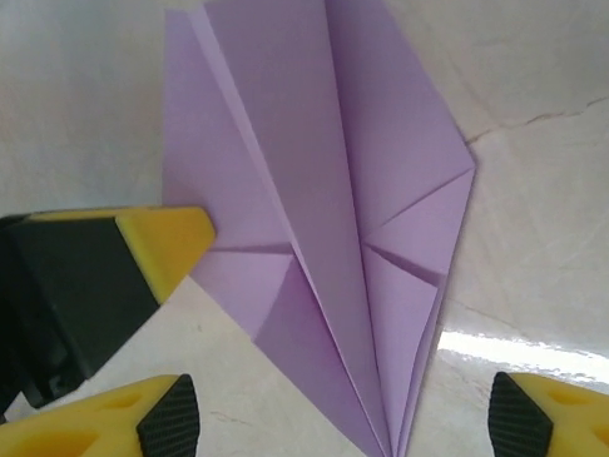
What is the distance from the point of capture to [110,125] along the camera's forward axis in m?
0.29

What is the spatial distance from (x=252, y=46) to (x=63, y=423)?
0.13 metres

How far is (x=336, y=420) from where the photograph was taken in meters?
0.22

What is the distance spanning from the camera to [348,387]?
8.16 inches

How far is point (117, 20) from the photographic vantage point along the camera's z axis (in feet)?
0.88

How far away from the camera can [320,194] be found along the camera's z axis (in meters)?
0.18

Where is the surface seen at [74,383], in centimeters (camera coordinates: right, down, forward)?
(-8.1, 5.5, 18.1)

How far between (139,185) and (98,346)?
0.13 m

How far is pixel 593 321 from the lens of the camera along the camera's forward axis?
14.9cm

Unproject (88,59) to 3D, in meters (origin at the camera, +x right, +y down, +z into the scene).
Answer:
(-0.127, -0.100, 0.293)

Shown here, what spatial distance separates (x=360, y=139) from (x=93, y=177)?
7.78 inches

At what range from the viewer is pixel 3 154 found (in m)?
0.39

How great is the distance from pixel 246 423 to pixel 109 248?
0.454ft

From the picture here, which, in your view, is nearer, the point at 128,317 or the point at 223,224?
the point at 128,317

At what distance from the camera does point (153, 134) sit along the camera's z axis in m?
0.27

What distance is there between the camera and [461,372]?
0.594 feet

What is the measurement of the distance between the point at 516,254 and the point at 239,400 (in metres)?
0.17

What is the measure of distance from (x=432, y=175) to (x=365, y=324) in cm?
6.5

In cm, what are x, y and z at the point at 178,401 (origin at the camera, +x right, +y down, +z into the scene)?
(-2.2, 3.0, 8.8)

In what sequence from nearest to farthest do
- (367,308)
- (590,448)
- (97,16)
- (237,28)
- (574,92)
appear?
(590,448) < (574,92) < (237,28) < (367,308) < (97,16)

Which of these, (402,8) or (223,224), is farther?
(223,224)

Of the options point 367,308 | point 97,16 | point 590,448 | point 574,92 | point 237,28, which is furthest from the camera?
point 97,16

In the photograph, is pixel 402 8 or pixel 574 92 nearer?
pixel 574 92
